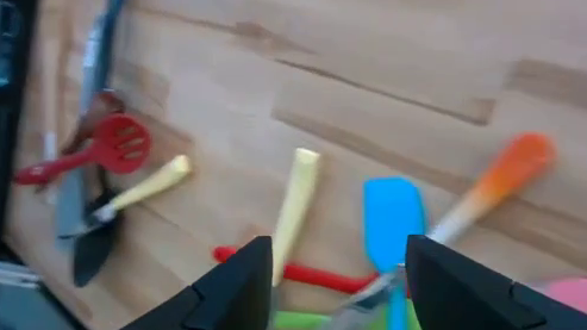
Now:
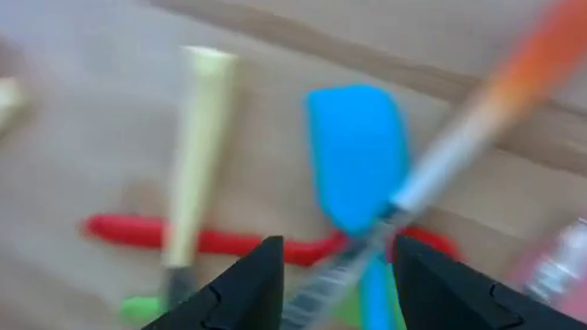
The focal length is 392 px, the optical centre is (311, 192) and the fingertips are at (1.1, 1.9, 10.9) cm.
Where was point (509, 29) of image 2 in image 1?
[489, 150]
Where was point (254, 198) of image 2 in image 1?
[324, 245]
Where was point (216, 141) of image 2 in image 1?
[304, 205]
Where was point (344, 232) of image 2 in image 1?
[378, 272]
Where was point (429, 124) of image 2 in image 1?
[439, 206]
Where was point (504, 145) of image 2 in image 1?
[487, 224]
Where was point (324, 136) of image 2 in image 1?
[372, 207]
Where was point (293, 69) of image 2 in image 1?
[356, 165]
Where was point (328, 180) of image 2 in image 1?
[370, 236]
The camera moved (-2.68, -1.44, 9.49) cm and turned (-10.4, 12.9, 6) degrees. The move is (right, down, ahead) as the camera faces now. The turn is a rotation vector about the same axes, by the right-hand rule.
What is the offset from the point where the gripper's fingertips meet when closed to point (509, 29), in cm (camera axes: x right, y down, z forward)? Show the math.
Match in image 1: (489, 150)
Lens distortion: small
Corrected for the turn = (489, 150) rotated by (10.4, -12.9, -6) degrees = (387, 68)
Parallax in x = 387 - 509 = -122 px
Pixels from centre = 387 - 311 = 76 px
Depth = (focal length × move right - pixels from centre × move ahead) / parallax = (392 × (-2.68) - 76 × 9.49) / (-122) = (-1050.56 - 721.24) / (-122) = -1771.8 / (-122) = 14.5 cm
Right of the camera = (x - centre x) × depth / focal length = (509 - 311) × 14.5 / 392 = 7.3 cm
Down from the camera = (y - centre y) × depth / focal length = (29 - 192) × 14.5 / 392 = -6.0 cm
From the fingertips = (right, down, depth) - fingertips = (7.3, -6.0, 14.5) - (1.1, 1.9, 10.9) = (6.2, -7.9, 3.6) cm
If I closed now, would that point be between the fingertips? no
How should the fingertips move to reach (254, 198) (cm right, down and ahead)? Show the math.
Match in image 1: (324, 245)
Lens distortion: small
Corrected for the turn = (324, 245) rotated by (10.4, -12.9, -6) degrees = (237, 177)
Parallax in y = 177 - 198 = -21 px
Pixels from centre = 177 - 192 = -15 px
Depth = (focal length × move down - pixels from centre × move ahead) / parallax = (392 × (-1.44) - (-15) × 9.49) / (-21) = (-564.48 - (-142.35)) / (-21) = -422.13 / (-21) = 20.1 cm
Right of the camera = (x - centre x) × depth / focal length = (254 - 311) × 20.1 / 392 = -2.9 cm
Down from the camera = (y - centre y) × depth / focal length = (198 - 192) × 20.1 / 392 = 0.3 cm
From the fingertips = (right, down, depth) - fingertips = (-2.9, 0.3, 20.1) - (1.1, 1.9, 10.9) = (-4.0, -1.6, 9.2) cm
If I closed now, would that point be between the fingertips? no
